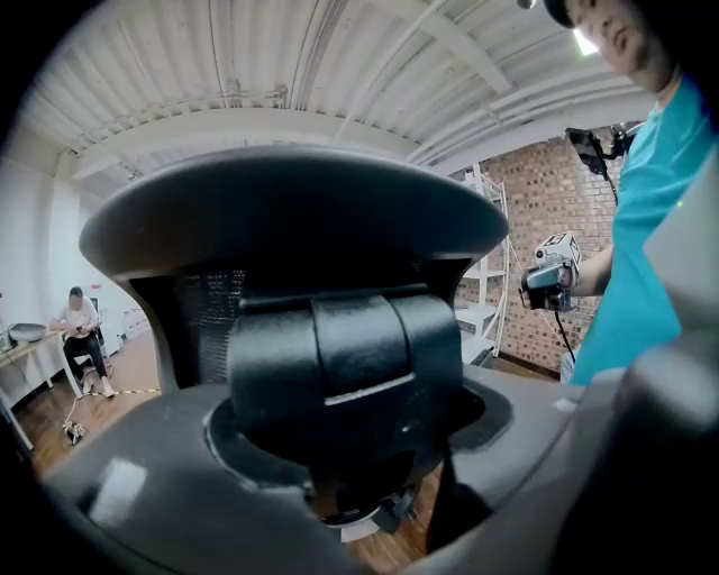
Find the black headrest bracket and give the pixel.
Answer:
(338, 344)

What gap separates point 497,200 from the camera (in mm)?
1793

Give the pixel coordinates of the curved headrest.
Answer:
[293,213]

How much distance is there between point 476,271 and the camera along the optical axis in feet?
5.113
